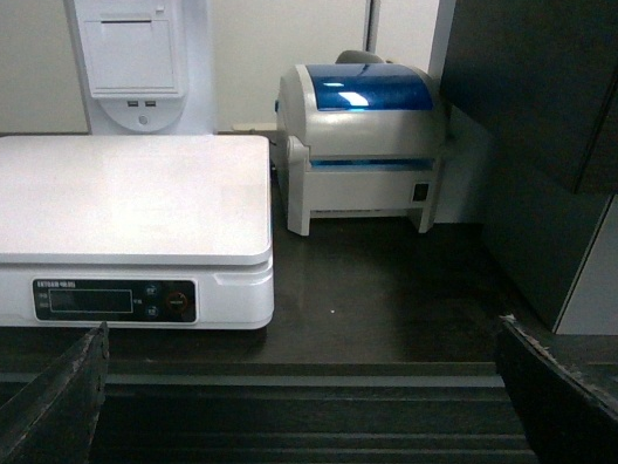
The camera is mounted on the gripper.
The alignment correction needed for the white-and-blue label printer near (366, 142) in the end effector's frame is 108 mm right and 99 mm down.
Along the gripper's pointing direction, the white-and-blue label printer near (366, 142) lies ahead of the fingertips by 416 mm.
